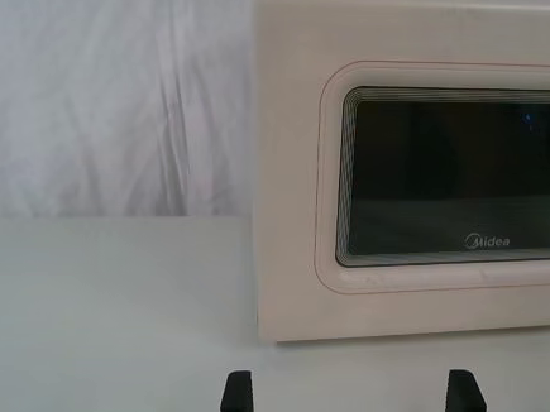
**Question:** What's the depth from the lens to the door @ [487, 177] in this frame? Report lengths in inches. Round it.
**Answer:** 13 inches

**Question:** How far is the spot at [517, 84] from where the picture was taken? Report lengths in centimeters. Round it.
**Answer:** 31 centimeters

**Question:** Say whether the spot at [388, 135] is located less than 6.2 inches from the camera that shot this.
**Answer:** no

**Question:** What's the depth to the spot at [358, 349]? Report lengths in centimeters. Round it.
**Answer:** 38 centimeters

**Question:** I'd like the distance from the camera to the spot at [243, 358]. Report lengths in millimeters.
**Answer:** 377 millimeters

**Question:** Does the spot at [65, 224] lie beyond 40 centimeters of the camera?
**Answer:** yes

